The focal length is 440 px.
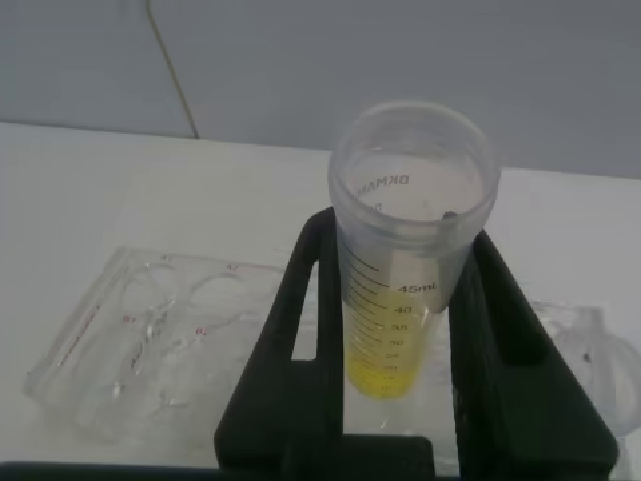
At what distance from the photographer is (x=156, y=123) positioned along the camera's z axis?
1.344 ft

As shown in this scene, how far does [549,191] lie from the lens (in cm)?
32.7

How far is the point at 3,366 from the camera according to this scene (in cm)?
28.1

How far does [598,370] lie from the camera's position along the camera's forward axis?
0.23 m

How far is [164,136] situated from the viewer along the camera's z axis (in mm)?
420

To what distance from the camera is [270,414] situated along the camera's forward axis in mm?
71

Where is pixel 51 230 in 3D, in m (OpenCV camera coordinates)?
(-0.210, -0.008, 0.356)

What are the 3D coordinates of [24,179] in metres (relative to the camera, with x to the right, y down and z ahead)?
(-0.259, -0.053, 0.401)

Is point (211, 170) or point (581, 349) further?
point (211, 170)

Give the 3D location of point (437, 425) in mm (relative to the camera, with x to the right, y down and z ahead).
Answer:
(61, 96, 219)

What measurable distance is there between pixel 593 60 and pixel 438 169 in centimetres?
23.8

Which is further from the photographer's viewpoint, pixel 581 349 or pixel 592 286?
pixel 592 286

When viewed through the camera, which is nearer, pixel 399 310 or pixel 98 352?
pixel 399 310

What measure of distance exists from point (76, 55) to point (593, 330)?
1.440 ft

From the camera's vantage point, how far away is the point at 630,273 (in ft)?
0.89

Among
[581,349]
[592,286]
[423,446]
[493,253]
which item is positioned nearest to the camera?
[423,446]

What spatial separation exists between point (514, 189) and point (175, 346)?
0.894ft

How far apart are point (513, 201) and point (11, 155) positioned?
1.481 ft

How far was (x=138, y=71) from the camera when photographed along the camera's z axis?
370 mm

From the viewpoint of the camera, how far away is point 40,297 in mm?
314

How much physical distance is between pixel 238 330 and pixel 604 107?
0.29 meters

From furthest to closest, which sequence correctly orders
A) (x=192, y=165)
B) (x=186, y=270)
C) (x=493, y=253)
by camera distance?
(x=192, y=165)
(x=186, y=270)
(x=493, y=253)

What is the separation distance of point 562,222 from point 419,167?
0.25m
